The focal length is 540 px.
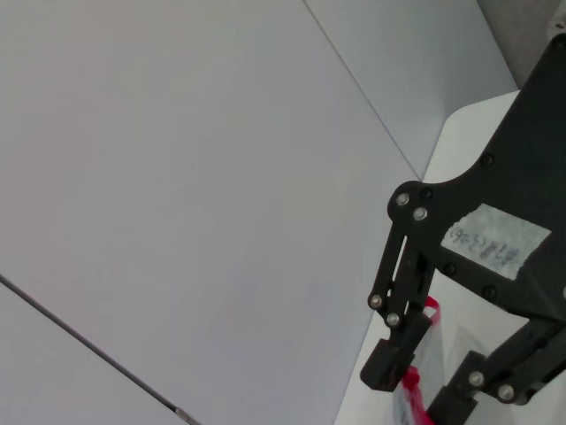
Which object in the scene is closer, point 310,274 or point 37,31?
point 37,31

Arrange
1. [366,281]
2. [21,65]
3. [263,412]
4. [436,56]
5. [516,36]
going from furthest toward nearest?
[516,36] > [436,56] > [366,281] > [263,412] > [21,65]

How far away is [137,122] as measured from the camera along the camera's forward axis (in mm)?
393

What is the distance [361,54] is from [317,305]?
30.5 centimetres

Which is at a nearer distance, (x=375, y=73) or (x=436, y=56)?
(x=375, y=73)

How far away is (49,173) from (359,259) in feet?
1.095

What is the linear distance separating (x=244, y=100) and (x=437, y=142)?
1.187 feet

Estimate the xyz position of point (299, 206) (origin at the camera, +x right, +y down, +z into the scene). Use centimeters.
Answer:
(2.1, -0.8, 51.2)

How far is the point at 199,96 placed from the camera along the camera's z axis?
44.1 centimetres

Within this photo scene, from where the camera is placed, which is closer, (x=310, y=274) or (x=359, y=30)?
(x=310, y=274)

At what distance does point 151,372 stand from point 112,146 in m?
0.158

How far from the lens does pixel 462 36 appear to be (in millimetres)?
859

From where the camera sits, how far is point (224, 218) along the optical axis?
44.0 centimetres

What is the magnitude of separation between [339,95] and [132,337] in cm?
35.0

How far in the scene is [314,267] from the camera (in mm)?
515

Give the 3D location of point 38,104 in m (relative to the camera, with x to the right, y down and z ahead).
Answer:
(-0.150, -0.069, 0.343)

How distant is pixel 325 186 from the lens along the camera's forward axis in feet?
1.796

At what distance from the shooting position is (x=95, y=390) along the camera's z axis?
0.342 meters

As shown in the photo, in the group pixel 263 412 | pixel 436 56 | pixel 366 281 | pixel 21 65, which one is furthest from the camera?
pixel 436 56

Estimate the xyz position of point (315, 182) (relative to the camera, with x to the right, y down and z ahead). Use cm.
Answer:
(3.8, -3.2, 53.6)

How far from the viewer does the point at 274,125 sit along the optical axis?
50.3 centimetres

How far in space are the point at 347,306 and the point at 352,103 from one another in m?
0.227

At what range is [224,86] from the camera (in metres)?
0.463
